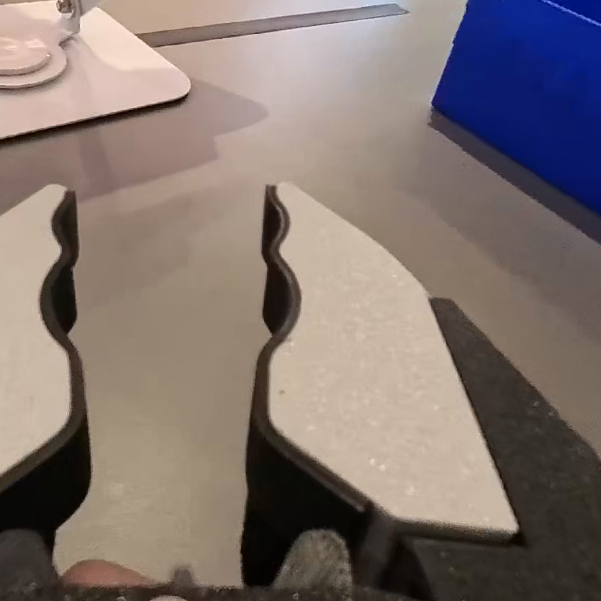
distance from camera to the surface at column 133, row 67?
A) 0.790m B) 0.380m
B
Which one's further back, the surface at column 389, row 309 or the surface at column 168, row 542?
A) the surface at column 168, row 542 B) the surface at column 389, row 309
A
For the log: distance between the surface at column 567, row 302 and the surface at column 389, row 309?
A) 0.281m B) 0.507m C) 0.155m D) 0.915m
A
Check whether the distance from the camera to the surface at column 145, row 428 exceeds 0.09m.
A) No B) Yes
B
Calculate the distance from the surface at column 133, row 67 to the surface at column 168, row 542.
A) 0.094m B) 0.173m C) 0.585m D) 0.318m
D
